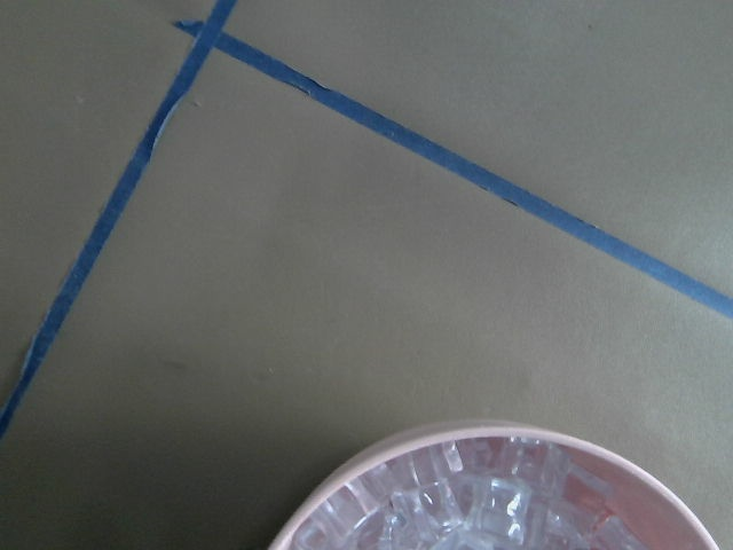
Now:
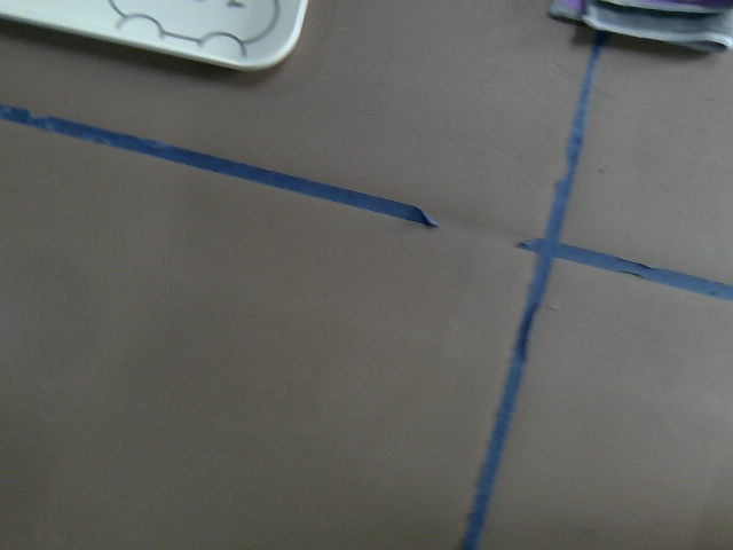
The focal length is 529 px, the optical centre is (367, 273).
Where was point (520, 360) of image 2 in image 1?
[145, 155]
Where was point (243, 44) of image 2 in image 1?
out of view
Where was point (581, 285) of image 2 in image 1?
[235, 87]
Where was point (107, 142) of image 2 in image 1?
out of view
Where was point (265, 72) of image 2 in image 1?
out of view
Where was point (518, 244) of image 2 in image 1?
[175, 22]
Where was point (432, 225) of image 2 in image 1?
out of view
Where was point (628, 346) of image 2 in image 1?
[272, 169]
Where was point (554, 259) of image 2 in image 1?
[214, 50]
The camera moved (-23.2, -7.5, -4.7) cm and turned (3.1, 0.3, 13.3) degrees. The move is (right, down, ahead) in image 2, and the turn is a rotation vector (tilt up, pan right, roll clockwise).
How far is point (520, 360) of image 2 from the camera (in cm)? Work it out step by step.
Same point in image 1: (145, 155)
Lens distortion: small
Corrected for the turn = (145, 155) rotated by (-3.1, -0.3, -13.3) degrees = (126, 238)
Disparity in x = 126 − 520 = -394 px
Pixels from centre = 126 − 367 = -241 px
Depth = (focal length × move right − pixels from centre × move ahead) ÷ disparity = (529 × (-23.2) − (-241) × (-4.7)) ÷ (-394) = (-12272.8 − 1132.7) ÷ (-394) = -13405.5 ÷ (-394) = 34.0 cm
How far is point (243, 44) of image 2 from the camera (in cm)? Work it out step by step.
Same point in image 1: out of view, so can't triangulate
Depth by eye ≈ 34.6 cm
